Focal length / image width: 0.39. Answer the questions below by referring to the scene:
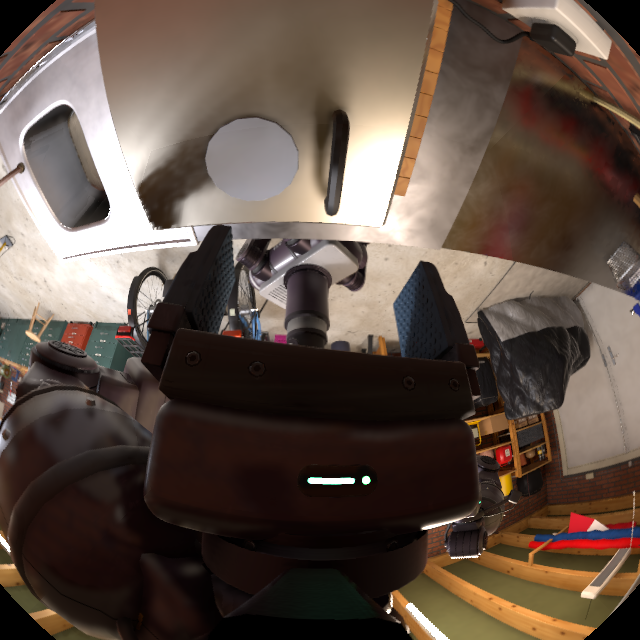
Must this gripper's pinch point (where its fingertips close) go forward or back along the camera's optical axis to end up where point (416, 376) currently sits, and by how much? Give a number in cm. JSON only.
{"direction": "back", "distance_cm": 5.8}

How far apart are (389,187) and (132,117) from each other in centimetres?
20.6

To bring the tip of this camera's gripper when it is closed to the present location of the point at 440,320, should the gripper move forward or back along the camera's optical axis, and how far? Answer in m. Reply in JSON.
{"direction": "back", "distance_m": 0.031}

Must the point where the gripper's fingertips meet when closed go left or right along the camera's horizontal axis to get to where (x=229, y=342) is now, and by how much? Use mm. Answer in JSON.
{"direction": "left", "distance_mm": 27}

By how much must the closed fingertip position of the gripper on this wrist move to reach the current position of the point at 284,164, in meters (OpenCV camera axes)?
(-0.027, -0.083, 0.024)

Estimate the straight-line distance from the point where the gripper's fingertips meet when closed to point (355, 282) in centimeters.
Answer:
99.5

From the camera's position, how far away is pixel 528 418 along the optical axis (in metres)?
2.23

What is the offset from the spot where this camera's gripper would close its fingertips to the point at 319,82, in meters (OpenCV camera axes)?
(-0.002, -0.118, -0.025)

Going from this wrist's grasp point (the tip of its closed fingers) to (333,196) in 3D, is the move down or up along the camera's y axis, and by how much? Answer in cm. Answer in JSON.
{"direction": "up", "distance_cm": 5.5}

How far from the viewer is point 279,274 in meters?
0.99

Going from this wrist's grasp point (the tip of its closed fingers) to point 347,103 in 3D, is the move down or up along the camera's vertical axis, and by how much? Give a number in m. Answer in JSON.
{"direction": "up", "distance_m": 0.111}

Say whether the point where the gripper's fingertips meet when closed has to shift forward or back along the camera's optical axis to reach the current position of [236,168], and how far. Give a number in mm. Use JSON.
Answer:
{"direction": "forward", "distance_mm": 23}

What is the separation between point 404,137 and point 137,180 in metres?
0.21

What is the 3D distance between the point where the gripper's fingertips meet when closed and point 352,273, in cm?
86.7

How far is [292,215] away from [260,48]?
0.14 meters

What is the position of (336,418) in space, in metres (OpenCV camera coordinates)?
(0.004, 0.026, 0.062)

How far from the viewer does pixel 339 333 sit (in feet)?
8.52

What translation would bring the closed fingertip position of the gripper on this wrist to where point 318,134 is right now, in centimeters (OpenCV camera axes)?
(-0.3, -9.8, 0.8)

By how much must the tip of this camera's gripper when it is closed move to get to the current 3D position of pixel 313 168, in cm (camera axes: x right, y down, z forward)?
(-0.7, -8.3, 3.0)

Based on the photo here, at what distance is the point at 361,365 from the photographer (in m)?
0.07
